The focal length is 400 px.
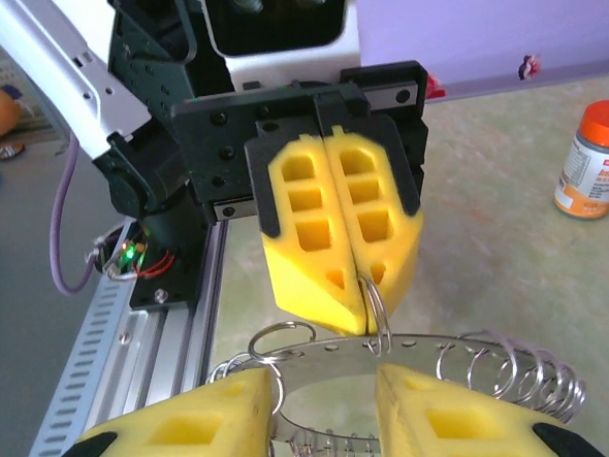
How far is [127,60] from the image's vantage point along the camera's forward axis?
0.25 metres

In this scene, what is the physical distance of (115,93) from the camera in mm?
343

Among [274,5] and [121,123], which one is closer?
[274,5]

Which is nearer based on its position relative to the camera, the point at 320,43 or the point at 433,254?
the point at 320,43

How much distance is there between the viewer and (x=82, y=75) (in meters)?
0.33

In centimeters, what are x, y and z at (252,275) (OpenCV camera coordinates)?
(-5.4, 4.9, 42.1)

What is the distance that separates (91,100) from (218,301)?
21.3cm

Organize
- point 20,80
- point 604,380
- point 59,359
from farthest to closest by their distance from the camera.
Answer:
point 20,80, point 59,359, point 604,380

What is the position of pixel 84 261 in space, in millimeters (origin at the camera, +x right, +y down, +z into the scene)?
(-260, 39, 480)

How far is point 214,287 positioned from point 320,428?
0.18 meters

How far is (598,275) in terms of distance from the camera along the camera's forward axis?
35.6 centimetres

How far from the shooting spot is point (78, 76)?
32.7 cm

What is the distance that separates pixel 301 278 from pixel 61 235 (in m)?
0.52

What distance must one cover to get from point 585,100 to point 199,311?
0.59 m

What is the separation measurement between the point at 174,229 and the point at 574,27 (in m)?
0.69

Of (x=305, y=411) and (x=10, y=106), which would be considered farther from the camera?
(x=10, y=106)

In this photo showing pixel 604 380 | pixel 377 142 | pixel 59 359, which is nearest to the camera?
pixel 377 142

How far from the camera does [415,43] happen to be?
2.106 feet

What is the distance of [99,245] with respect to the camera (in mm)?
485

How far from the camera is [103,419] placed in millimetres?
335

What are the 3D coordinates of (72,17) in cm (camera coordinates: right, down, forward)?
(-14.7, -13.4, 25.7)

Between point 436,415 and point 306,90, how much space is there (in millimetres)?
118

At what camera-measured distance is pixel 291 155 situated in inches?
5.17
